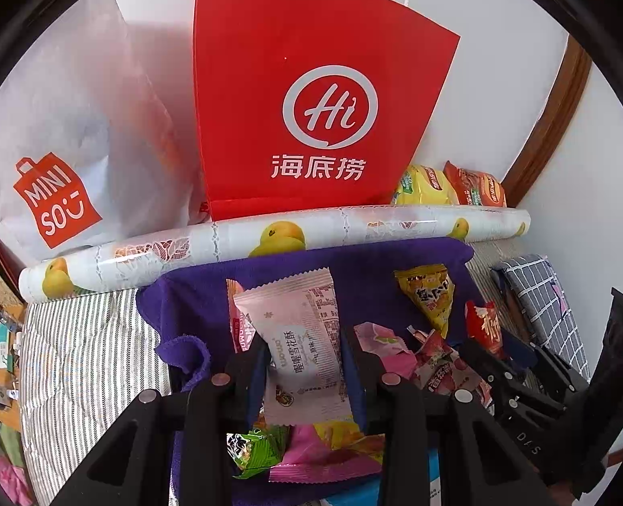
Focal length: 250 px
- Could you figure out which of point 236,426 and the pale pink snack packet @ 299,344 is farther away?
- the pale pink snack packet @ 299,344
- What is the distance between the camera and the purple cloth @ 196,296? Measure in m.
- roughly 0.199 metres
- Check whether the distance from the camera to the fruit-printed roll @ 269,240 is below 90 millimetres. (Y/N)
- N
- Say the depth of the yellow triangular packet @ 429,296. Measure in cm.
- roughly 22.4 centimetres
